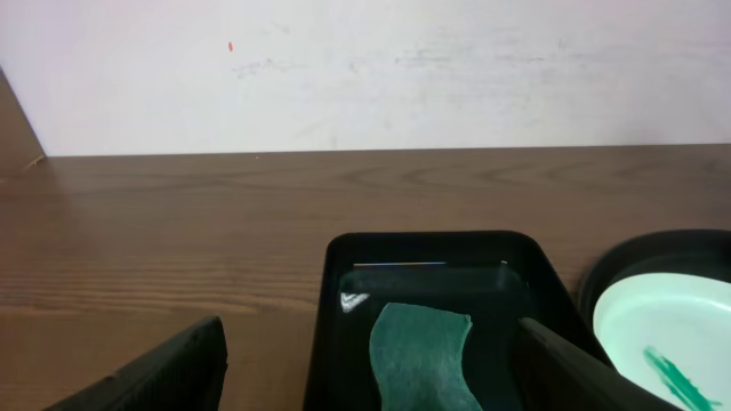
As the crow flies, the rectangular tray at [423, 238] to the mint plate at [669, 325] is 20.4 centimeters.
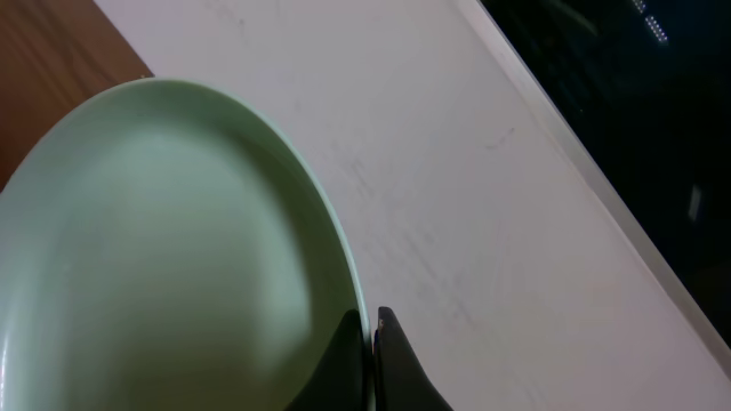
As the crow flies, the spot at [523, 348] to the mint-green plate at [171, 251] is 49.8 centimeters.
